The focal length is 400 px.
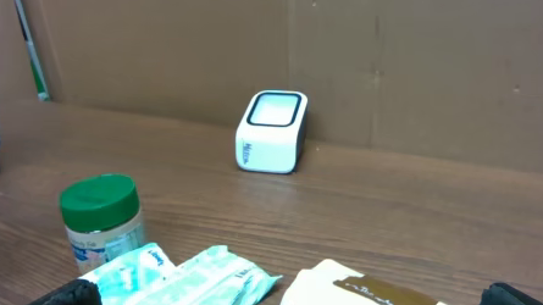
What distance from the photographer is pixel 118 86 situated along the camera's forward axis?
87.6cm

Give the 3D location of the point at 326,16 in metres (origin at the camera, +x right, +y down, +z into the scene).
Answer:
(0.084, -0.207, 0.600)

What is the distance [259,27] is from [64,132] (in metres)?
0.43

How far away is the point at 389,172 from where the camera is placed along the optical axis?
21.98 inches

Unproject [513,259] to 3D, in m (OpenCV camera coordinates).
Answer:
(0.240, 0.106, 0.376)

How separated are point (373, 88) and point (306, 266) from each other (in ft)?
1.08

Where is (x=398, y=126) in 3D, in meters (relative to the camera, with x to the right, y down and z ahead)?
(0.199, -0.041, 0.611)

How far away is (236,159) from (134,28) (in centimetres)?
37.0

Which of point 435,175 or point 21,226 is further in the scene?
point 435,175

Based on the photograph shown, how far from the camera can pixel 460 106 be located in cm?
55.5

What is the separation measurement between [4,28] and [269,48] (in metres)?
0.69

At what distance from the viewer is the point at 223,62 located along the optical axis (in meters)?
0.72

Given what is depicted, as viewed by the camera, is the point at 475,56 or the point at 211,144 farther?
the point at 211,144

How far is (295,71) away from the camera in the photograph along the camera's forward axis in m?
0.66

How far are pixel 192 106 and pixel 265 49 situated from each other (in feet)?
0.70

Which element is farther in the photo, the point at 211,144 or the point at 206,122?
the point at 206,122

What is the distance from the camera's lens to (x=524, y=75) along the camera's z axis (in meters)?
0.50

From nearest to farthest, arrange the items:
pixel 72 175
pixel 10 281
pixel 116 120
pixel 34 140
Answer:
pixel 10 281 < pixel 72 175 < pixel 34 140 < pixel 116 120

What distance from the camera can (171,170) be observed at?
59.8 centimetres

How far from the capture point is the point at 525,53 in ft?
1.61

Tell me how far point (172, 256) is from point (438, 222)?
29.4 centimetres

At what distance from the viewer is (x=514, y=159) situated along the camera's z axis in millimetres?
546

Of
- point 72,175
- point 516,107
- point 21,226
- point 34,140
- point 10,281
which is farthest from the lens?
point 34,140
